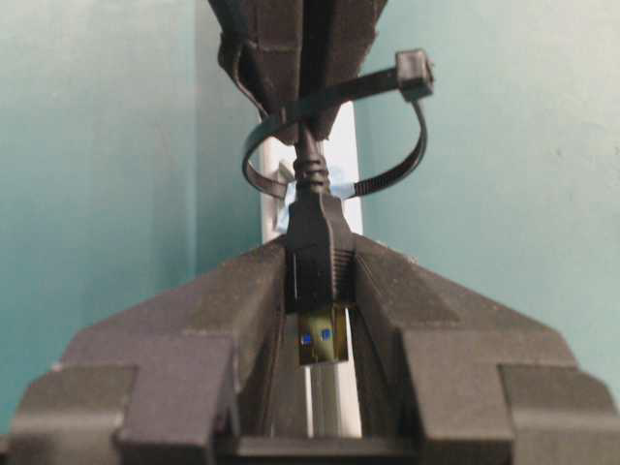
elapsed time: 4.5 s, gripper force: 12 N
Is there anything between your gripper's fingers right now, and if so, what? Yes, I'm holding a black USB plug between my fingers.
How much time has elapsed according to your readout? The elapsed time is 4.5 s.
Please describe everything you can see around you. Dark gripper fingers close in on a black USB connector whose metal end points down the picture. A black zip tie loops around near its cable, and a pale, light-coloured strip runs behind it. The background is a plain blue-green surface.
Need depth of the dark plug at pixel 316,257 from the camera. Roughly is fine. approximately 14 cm
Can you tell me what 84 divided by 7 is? It's 12.
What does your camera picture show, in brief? It shows a close-up of a black USB connector gripped by dark fingers, with a black zip tie above it and a teal background.
